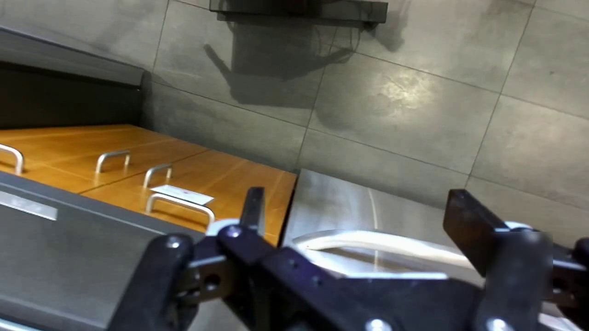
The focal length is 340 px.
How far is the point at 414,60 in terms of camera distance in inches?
44.75

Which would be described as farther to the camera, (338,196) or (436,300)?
(338,196)

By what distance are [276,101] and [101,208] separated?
32.06 inches

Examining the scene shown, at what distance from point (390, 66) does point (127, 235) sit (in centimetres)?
98.8

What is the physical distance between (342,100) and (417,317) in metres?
1.133

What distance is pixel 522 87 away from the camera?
1114 millimetres

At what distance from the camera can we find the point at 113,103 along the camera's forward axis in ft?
3.380

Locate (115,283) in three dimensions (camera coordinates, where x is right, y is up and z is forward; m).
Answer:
(-0.242, -0.159, 0.455)

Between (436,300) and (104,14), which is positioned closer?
(436,300)

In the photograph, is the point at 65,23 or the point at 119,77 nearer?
the point at 119,77

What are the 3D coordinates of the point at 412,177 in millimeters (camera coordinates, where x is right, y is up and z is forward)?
(414, -39, 1193)

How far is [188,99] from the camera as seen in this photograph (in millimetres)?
1216

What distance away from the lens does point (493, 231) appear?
0.125m

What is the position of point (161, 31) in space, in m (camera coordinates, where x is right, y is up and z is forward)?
(-0.467, 0.472, 1.185)

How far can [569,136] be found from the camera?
1.125 m

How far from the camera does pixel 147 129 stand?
1198 mm

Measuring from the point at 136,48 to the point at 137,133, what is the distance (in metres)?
0.366

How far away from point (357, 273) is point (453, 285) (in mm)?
336

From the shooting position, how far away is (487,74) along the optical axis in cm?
112.0

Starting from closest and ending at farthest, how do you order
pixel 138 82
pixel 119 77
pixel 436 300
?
pixel 436 300 < pixel 119 77 < pixel 138 82

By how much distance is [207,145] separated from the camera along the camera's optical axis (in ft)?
4.043

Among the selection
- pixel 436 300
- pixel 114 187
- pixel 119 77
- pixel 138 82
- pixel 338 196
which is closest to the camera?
pixel 436 300

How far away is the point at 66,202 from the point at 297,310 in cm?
47.2
